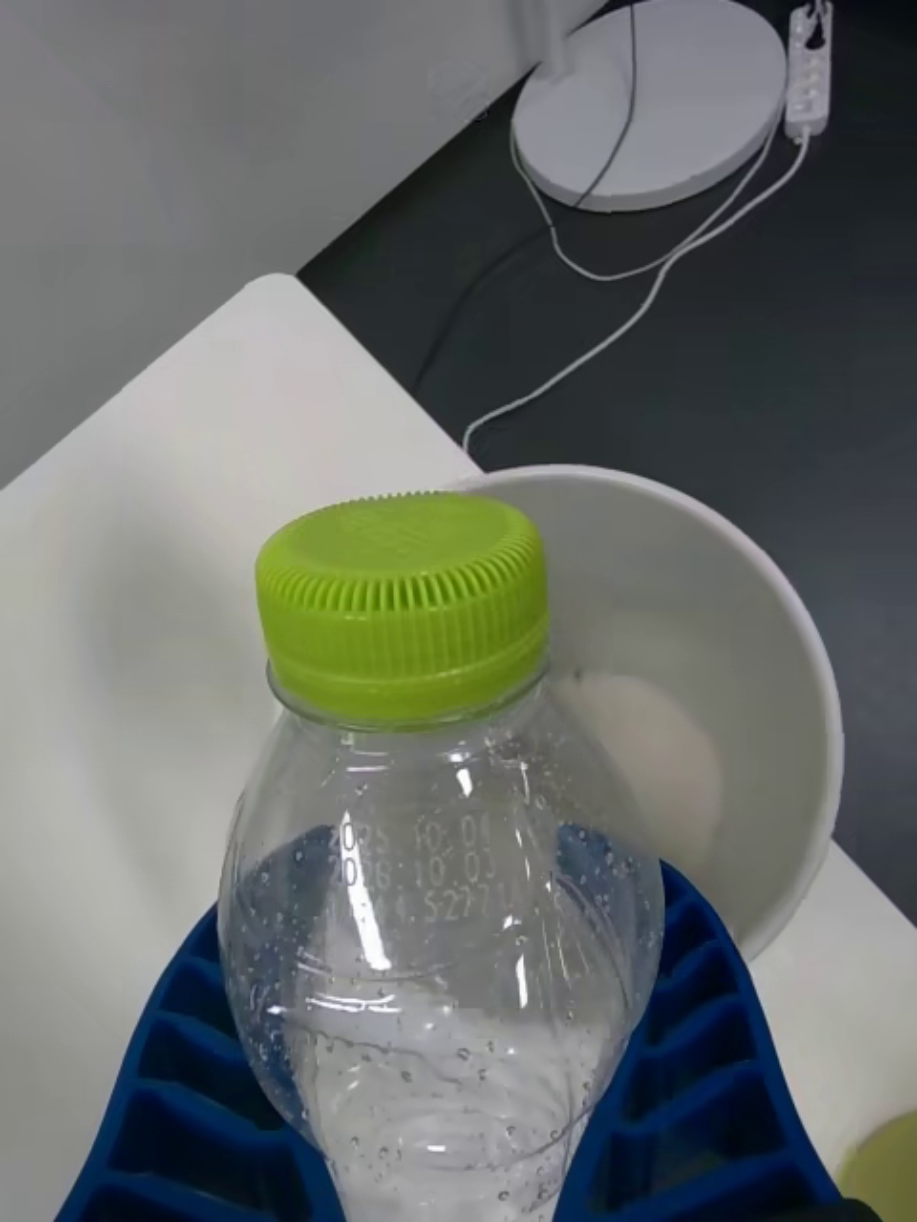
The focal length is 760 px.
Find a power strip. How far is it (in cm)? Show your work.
Location: (810, 31)
Edges: (789, 69), (829, 71)
Apparent size = √((829 − 789)² + (71 − 69)²) = 40 px
Actual size ≈ 7.6 cm
Distance from the camera = focal length × actual size / apparent size = 760 × 7.6 / 40 = 144.4 cm
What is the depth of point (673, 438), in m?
1.351
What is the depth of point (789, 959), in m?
0.419
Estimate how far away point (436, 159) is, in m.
1.780
